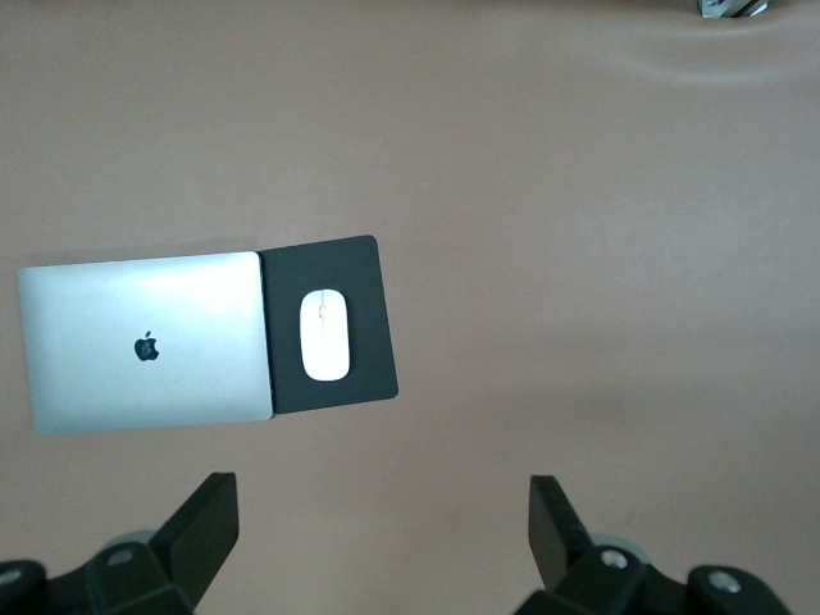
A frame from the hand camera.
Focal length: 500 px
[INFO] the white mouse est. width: 2.2 in.
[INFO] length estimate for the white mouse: 4.5 in.
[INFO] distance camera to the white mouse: 24.1 in.
